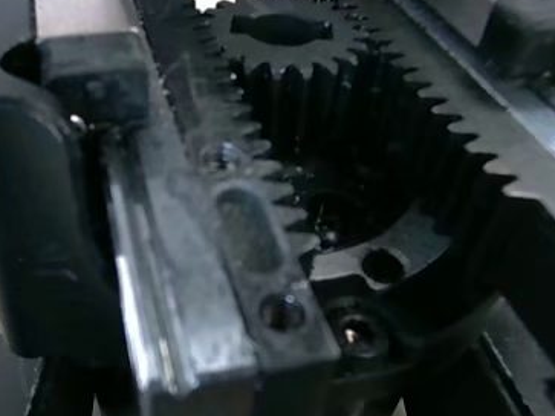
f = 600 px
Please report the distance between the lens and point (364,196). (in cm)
6.6
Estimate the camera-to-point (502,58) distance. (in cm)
6.0
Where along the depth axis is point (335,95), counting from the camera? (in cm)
6.4
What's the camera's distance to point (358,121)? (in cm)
6.6
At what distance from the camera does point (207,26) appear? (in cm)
6.1
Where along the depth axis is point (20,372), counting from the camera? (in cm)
6.1
